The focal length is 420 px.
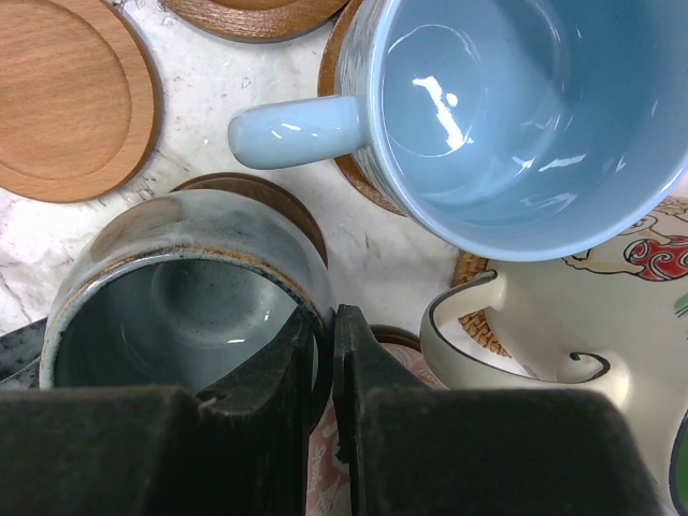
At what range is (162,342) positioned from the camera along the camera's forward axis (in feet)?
0.573

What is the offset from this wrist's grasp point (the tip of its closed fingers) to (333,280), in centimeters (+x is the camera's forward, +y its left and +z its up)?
(6.7, -0.1, 0.8)

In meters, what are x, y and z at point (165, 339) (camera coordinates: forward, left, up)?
(0.176, 0.076, -0.033)

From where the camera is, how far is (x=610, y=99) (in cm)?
14.2

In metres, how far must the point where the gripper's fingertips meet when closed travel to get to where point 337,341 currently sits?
0.043

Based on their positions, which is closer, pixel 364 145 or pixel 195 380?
pixel 364 145

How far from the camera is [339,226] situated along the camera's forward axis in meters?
0.208

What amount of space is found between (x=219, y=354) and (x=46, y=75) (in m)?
0.134

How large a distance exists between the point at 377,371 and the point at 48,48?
181 millimetres

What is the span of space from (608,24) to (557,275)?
0.087 m

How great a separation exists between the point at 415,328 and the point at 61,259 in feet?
0.589

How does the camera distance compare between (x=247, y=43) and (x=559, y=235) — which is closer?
(x=559, y=235)

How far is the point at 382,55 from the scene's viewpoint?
3.90 inches

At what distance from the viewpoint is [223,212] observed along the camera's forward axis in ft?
0.440

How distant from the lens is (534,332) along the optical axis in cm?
17.3

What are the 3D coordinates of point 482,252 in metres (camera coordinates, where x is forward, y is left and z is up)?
(0.116, -0.037, 0.002)

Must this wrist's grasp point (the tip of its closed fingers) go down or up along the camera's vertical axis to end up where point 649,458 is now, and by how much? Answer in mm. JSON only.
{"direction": "down", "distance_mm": 40}

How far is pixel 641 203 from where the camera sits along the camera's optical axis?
0.376ft

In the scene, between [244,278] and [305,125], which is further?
[244,278]

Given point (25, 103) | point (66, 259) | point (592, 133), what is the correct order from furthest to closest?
point (66, 259), point (25, 103), point (592, 133)

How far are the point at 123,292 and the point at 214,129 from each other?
0.080 meters

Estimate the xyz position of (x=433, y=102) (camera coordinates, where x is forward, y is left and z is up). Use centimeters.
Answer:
(18.3, -3.8, 6.8)

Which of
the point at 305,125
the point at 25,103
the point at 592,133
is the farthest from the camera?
the point at 25,103

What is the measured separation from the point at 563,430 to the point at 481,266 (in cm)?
18.9

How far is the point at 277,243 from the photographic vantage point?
0.136 m

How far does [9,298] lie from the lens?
20.2 cm

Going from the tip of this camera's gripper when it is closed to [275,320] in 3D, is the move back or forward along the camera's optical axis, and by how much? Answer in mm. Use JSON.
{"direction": "forward", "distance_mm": 45}
